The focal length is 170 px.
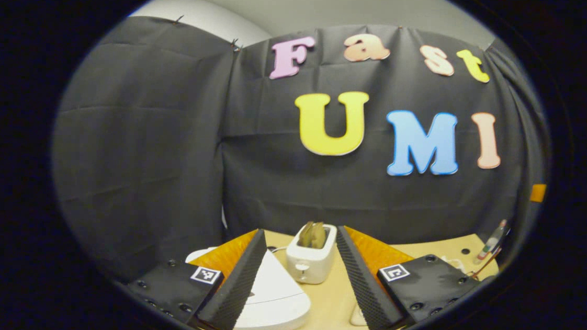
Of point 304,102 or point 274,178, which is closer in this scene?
point 304,102

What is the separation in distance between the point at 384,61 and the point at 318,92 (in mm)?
377

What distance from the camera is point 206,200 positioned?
31.13 inches

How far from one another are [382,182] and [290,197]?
0.422 metres

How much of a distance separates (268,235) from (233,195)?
32.6 centimetres

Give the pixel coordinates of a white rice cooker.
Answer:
(271,294)

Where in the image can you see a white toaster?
[312, 252]

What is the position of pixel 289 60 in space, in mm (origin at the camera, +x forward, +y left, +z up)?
(763, 26, 657)

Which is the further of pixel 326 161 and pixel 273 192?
pixel 273 192

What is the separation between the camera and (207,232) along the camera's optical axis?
0.769m

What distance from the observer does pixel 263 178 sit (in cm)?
82.4

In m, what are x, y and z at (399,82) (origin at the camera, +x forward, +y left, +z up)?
(0.550, -0.475, 0.417)

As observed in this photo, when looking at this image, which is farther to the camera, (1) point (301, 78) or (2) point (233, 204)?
(2) point (233, 204)

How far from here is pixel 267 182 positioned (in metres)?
0.818

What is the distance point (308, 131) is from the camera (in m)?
0.724

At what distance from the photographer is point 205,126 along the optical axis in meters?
0.792

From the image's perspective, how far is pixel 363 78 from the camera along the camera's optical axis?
615mm

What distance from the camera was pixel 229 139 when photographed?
903mm

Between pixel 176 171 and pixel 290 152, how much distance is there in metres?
0.560
